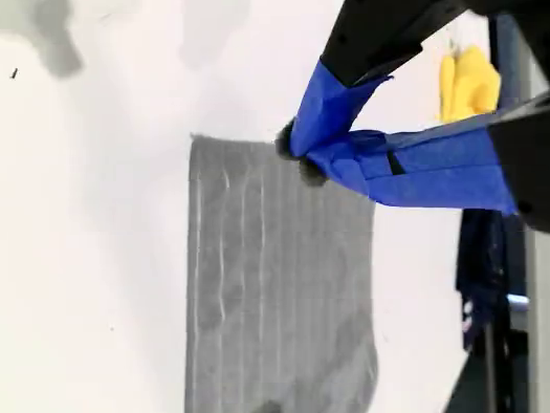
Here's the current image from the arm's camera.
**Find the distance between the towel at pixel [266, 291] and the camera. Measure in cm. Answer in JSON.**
{"estimate_cm": 34.0}

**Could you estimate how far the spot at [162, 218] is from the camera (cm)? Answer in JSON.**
{"estimate_cm": 27.6}

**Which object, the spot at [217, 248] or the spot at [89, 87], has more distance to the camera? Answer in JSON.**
{"estimate": "spot at [217, 248]"}

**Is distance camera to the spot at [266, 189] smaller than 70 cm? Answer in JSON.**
{"estimate": true}

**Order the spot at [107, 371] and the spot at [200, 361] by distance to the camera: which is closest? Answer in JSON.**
{"estimate": "spot at [107, 371]"}

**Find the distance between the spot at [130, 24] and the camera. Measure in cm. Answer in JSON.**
{"estimate_cm": 25.5}

